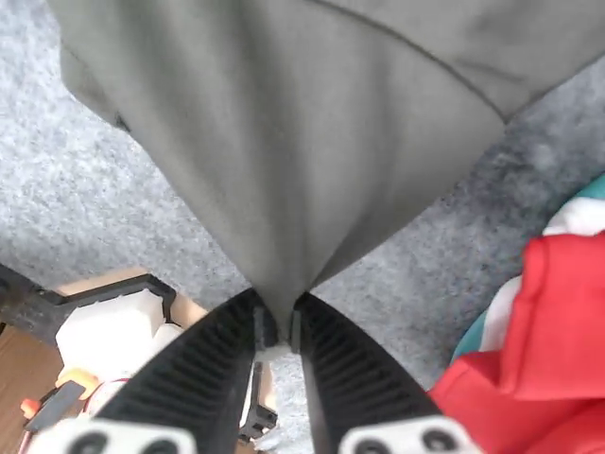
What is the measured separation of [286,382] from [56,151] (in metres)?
0.158

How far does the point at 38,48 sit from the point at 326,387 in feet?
0.495

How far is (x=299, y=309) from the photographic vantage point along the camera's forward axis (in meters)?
0.127

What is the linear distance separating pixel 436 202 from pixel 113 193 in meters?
0.132

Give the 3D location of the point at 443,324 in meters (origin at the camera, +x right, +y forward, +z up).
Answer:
(0.061, 0.198, -0.045)

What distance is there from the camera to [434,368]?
0.215 metres

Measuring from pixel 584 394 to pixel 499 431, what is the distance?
0.189 ft

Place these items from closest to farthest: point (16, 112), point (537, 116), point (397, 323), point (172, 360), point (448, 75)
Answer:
point (172, 360)
point (448, 75)
point (537, 116)
point (16, 112)
point (397, 323)

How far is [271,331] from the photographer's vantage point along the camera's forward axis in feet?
0.403

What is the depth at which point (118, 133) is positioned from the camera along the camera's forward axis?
0.165 meters

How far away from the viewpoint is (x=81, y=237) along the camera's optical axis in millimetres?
197

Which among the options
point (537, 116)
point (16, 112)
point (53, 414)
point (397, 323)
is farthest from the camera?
point (53, 414)

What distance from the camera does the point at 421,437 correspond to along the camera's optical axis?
0.073 meters

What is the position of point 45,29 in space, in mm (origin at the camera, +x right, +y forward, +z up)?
(-91, 146, 68)

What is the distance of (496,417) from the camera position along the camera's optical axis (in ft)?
0.467

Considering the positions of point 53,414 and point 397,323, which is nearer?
point 397,323

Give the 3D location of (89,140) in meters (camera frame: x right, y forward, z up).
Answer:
(-0.087, 0.168, 0.034)

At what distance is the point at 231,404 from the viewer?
92mm

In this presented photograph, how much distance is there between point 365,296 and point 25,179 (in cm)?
15.6

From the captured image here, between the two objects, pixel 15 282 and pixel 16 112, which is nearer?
pixel 16 112

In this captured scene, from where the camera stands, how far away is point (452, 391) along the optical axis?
0.160 meters

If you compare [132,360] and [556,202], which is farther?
[132,360]

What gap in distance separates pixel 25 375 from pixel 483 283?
0.264 meters
